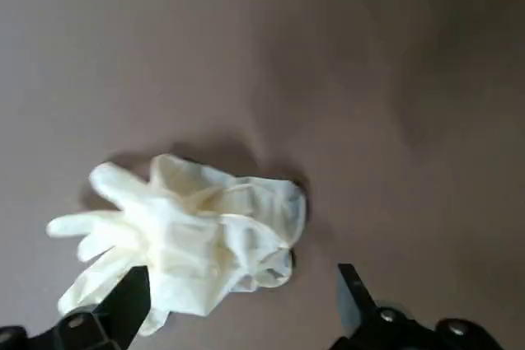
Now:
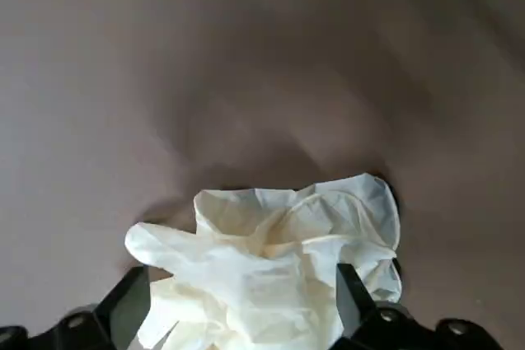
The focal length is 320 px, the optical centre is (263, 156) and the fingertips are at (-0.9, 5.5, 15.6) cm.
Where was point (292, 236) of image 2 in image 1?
[219, 208]
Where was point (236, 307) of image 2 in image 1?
[158, 244]
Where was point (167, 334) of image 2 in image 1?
[102, 253]
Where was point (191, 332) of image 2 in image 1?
[124, 253]
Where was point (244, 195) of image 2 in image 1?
[194, 167]
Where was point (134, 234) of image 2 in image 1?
[101, 170]
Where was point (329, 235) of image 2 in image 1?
[244, 216]
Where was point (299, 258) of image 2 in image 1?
[216, 224]
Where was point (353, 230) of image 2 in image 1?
[267, 219]
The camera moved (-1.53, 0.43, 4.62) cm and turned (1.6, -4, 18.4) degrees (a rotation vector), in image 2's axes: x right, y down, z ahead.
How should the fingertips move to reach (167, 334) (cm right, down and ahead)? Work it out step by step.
In image 1: (102, 253)
Lens distortion: small
Without the rotation = (102, 253) rotated by (-1.6, 4, -18.4) degrees = (166, 302)
Disparity in y = 302 - 334 = -32 px
Pixels from centre = 302 - 156 = 146 px
Depth = (focal length * move down - pixels from centre * move ahead) / disparity = (320 * 0.43 - 146 * 4.62) / (-32) = (137.6 - 674.52) / (-32) = -536.92 / (-32) = 16.8 cm
Right of the camera ≈ -5.1 cm
Down from the camera ≈ 9.5 cm
From the fingertips = (right, down, depth) - fingertips = (-5.1, 9.5, 16.8) - (-0.9, 5.5, 15.6) = (-4.2, 4.0, 1.2) cm
If I closed now, would that point be between the fingertips? no
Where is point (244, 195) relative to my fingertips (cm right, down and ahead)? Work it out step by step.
In image 1: (194, 167)
Lens distortion: small
Without the rotation = (194, 167) rotated by (-1.6, 4, -18.4) degrees = (225, 193)
Disparity in x = 225 - 244 = -19 px
Pixels from centre = 225 - 263 = -38 px
Depth = (focal length * move right - pixels from centre * move ahead) / disparity = (320 * (-1.53) - (-38) * 4.62) / (-19) = (-489.6 - (-175.56)) / (-19) = -314.04 / (-19) = 16.5 cm
Right of the camera = (x - centre x) * depth / focal length = (244 - 263) * 16.5 / 320 = -1.0 cm
Down from the camera = (y - centre y) * depth / focal length = (195 - 156) * 16.5 / 320 = 2.0 cm
From the fingertips = (right, down, depth) - fingertips = (-1.0, 2.0, 16.5) - (-0.9, 5.5, 15.6) = (-0.1, -3.5, 0.9) cm
If I closed now, would that point be between the fingertips? no
